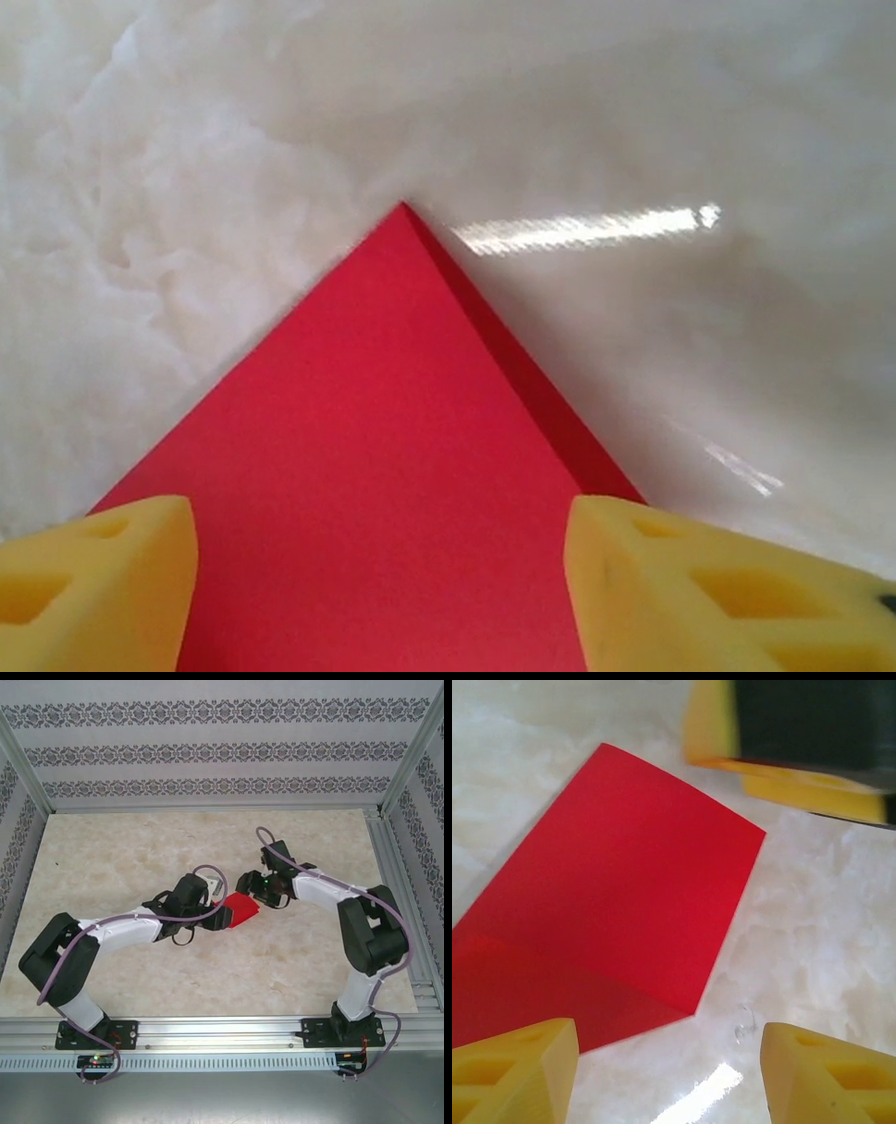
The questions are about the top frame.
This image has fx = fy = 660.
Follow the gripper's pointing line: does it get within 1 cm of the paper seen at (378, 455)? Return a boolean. false
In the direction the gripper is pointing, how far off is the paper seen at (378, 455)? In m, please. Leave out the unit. 0.045
